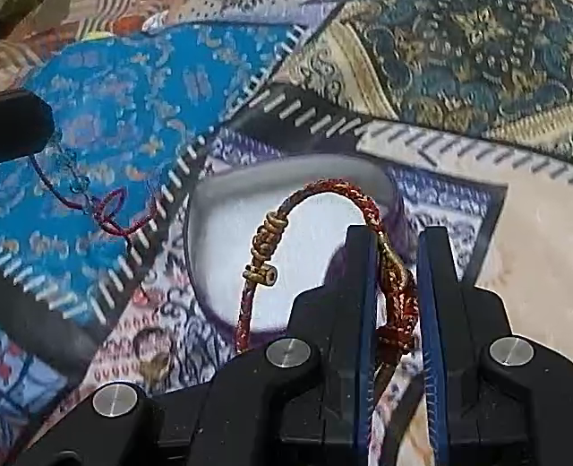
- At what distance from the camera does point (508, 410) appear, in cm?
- 7.4 cm
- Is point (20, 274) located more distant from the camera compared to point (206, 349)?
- yes
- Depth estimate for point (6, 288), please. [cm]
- 28.8 cm
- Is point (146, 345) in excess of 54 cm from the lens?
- no
